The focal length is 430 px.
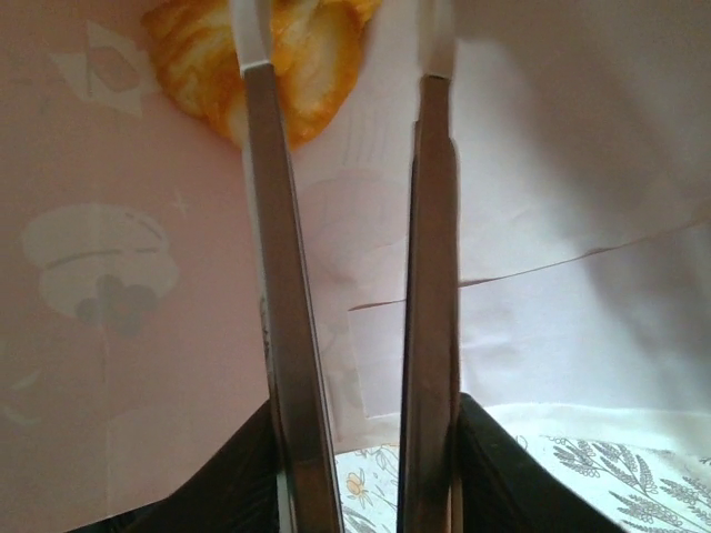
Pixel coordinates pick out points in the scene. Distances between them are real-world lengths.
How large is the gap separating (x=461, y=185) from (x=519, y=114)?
0.035m

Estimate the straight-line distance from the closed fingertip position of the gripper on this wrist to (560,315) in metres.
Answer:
0.113

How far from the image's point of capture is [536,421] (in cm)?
19.4

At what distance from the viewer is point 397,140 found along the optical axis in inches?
7.57

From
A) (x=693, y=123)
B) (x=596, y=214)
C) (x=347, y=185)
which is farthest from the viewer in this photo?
(x=347, y=185)

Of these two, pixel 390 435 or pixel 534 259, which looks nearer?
pixel 534 259

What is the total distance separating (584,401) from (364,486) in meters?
0.155

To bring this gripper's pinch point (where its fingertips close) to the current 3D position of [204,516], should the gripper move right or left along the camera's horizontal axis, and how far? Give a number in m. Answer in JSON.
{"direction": "left", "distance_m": 0.021}

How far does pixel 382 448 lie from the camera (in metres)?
0.255

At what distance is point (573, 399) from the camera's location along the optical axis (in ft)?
0.594

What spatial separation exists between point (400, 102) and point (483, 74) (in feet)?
0.122

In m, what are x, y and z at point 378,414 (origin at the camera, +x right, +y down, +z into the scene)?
(0.012, 0.083, 0.249)

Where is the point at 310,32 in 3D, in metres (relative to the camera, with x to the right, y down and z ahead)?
(-0.017, -0.088, 0.158)

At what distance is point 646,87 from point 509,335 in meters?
0.105

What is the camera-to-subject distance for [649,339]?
0.519 ft

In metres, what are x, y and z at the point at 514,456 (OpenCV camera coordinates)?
(0.024, 0.028, 0.065)

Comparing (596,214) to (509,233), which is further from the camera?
(509,233)

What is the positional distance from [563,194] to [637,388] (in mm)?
80

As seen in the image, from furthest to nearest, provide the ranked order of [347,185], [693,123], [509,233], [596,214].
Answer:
[347,185] → [509,233] → [596,214] → [693,123]

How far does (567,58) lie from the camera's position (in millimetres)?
148

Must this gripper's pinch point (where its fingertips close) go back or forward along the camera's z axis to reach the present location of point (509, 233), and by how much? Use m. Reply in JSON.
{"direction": "forward", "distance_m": 0.081}

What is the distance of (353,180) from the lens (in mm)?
212

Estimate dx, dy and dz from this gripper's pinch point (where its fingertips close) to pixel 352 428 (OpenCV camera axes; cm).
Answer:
(-0.5, 6.4, 16.9)

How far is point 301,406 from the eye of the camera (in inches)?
3.01

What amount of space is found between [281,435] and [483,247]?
135 mm

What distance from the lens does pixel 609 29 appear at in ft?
0.456

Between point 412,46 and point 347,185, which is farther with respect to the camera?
point 347,185
